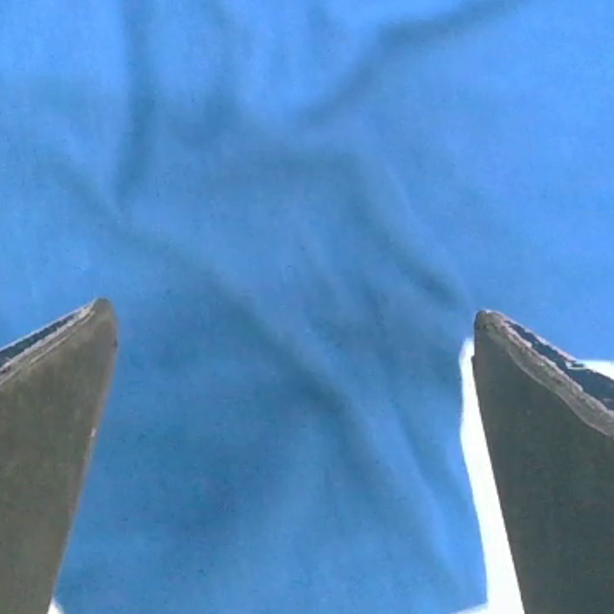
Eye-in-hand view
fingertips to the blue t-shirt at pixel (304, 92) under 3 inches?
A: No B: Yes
A: No
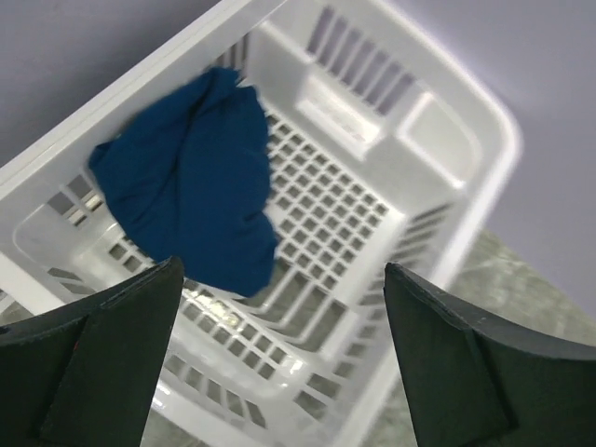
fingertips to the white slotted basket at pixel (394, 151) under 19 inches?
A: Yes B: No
A: Yes
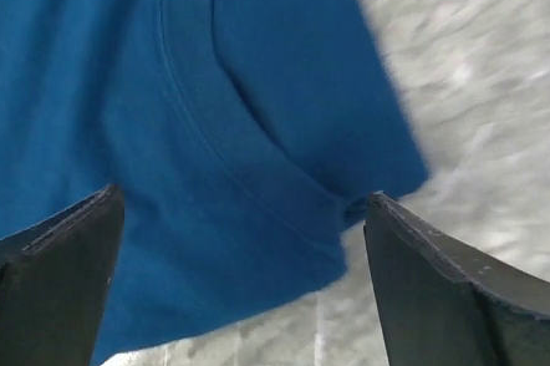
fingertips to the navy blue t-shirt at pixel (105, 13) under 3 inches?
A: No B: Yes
A: No
